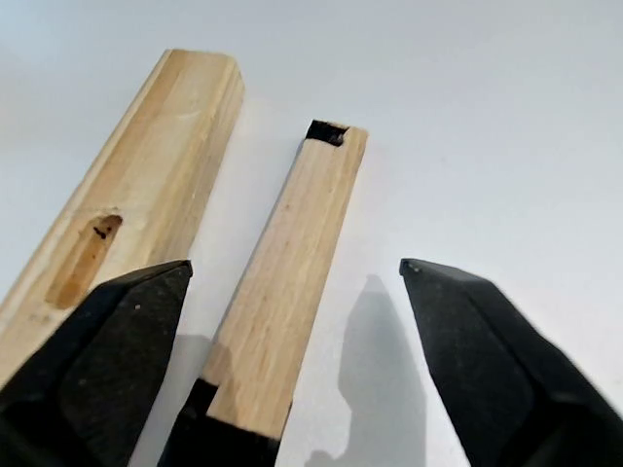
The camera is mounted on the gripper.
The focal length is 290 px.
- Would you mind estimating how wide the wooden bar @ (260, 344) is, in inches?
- 1.0 inches
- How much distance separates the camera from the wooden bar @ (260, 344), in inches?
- 3.6 inches
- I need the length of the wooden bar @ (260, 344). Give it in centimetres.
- 12.0 centimetres
